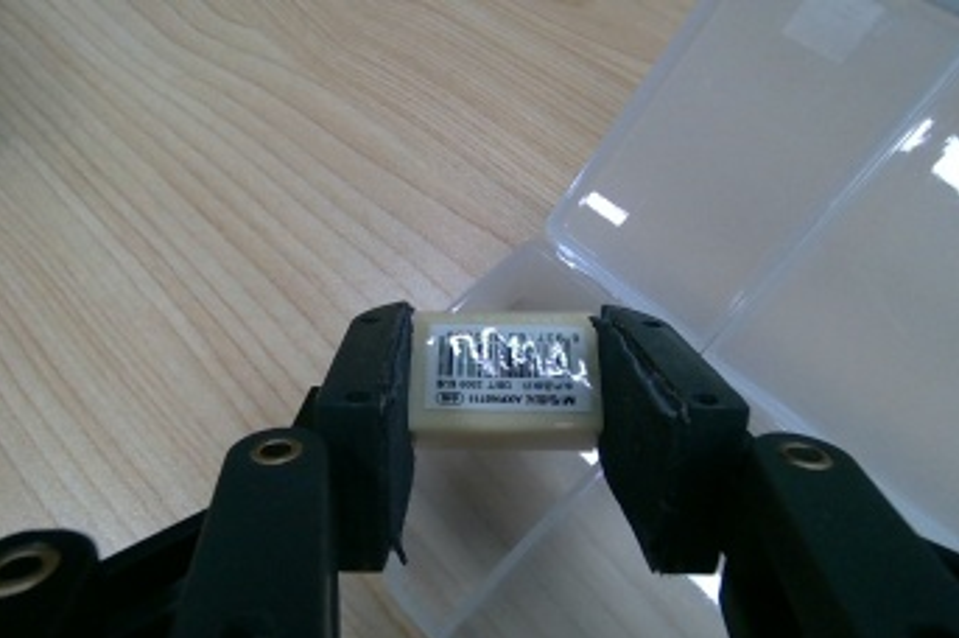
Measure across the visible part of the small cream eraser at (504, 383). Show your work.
Real span ≈ 2.2 cm
Endpoints: (504, 314), (504, 446)
Span in pixels = 446 - 314 = 132 px
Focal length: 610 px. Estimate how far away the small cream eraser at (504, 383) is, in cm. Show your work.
Depth = focal length · real span / span in pixels = 610 · 2.2 / 132 = 10.2 cm
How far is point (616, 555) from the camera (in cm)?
12.0
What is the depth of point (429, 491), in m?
0.12
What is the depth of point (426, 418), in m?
0.09
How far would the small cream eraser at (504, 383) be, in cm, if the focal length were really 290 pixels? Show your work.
Depth = focal length · real span / span in pixels = 290 · 2.2 / 132 = 4.8 cm
